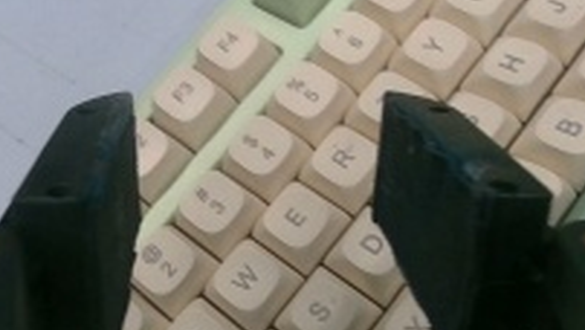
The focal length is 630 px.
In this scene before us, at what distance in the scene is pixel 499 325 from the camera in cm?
8.9

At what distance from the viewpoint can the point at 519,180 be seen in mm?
87

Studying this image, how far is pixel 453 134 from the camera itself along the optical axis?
100mm

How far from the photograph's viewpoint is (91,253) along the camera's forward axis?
0.261 feet

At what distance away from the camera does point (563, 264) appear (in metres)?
0.08
